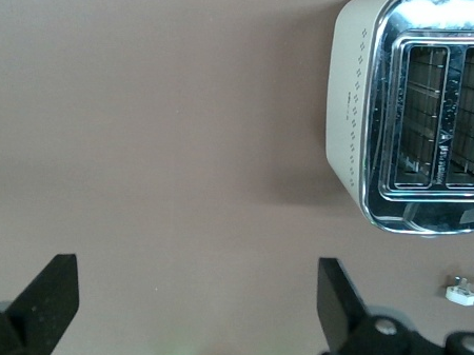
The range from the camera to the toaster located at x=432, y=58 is 15.6 inches.
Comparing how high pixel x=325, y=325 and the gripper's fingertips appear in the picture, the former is lower.
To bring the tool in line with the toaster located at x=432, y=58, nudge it right.
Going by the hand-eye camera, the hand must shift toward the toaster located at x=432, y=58 up.
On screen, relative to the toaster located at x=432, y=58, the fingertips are lower.
